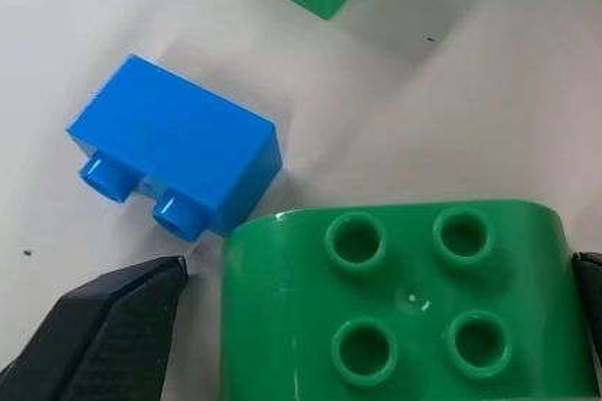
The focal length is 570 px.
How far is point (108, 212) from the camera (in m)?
0.110
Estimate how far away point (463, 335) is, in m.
0.082
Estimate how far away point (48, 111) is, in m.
0.119
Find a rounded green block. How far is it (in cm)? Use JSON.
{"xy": [402, 309], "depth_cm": 8.3}
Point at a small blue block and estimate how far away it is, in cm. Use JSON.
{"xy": [176, 162], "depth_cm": 9.6}
